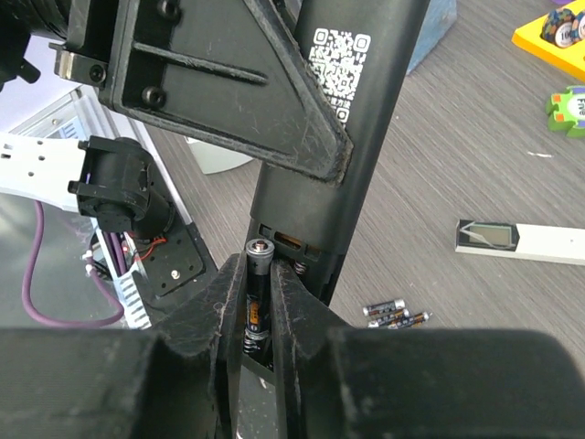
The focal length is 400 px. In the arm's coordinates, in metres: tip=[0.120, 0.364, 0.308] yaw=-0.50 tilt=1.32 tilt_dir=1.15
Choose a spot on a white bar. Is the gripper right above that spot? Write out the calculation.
White bar: pixel (571, 245)
Spot straight below the gripper: (257, 265)
Error right in the image ≈ 0.225 m
Error up in the image ≈ 0.087 m
Image right, in the arm's axes = (cos(yaw), sin(yaw)) = (cos(-0.50), sin(-0.50)) = (0.878, -0.479)
Image up, in the arm's axes = (-sin(yaw), cos(yaw)) = (0.479, 0.878)
Move = error right * image right + error up * image up = 0.225 * (0.878, -0.479) + 0.087 * (0.479, 0.878) = (0.239, -0.031) m
Goal = tip + move = (0.120, 0.364) + (0.239, -0.031) = (0.359, 0.333) m
Distance to move = sqrt(0.239^2 + (-0.031)^2) = 0.241 m
Lined up (within 0.02 m)? 0.241 >= 0.02, so no
